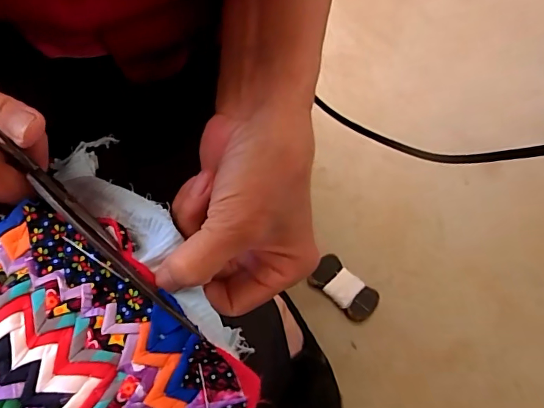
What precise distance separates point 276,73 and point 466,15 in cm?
86.6

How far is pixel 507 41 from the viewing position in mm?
980

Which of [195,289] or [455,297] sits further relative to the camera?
[455,297]

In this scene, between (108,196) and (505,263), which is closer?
(108,196)

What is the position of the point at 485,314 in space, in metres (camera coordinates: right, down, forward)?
(0.292, 0.161, 0.711)

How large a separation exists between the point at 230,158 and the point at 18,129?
0.334 feet

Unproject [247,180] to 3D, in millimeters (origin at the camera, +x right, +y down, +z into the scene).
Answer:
(-14, -11, 221)

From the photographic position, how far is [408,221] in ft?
2.479

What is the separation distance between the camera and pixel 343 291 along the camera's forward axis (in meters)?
0.687

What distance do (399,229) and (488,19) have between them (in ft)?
1.674

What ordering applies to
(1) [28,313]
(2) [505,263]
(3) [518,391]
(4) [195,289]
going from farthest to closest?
(2) [505,263]
(3) [518,391]
(4) [195,289]
(1) [28,313]

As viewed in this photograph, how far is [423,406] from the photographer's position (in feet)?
2.097

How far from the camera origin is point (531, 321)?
0.717 m

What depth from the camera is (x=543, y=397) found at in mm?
667

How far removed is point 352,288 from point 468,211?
232mm

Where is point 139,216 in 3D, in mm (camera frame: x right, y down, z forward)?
(-75, 7, 245)

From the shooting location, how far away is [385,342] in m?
0.669

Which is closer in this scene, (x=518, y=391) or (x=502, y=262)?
(x=518, y=391)

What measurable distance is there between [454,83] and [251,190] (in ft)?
2.497

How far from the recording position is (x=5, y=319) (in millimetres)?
202

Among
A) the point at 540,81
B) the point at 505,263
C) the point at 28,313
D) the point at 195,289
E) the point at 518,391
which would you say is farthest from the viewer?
the point at 540,81

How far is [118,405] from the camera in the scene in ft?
0.674

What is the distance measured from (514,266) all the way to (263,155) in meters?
0.647
